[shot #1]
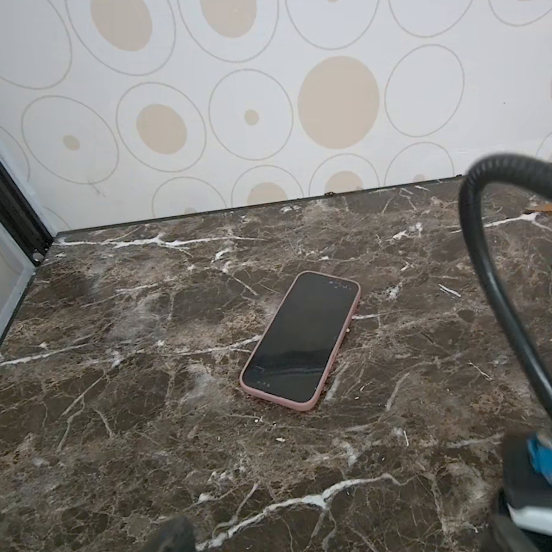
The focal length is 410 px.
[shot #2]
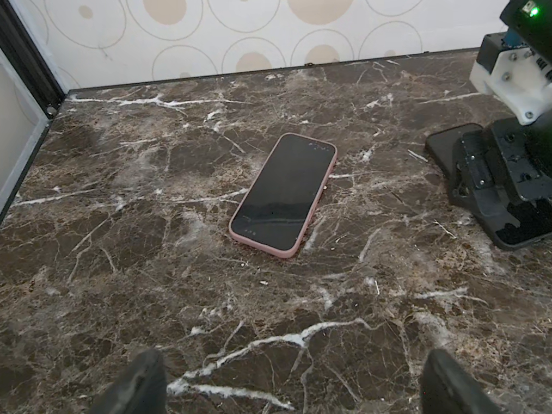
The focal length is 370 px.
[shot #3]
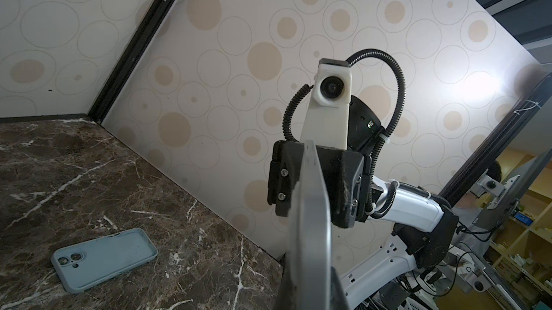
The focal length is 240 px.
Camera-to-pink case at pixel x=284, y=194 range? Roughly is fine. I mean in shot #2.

39 cm

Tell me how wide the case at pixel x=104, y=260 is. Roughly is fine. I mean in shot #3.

8 cm

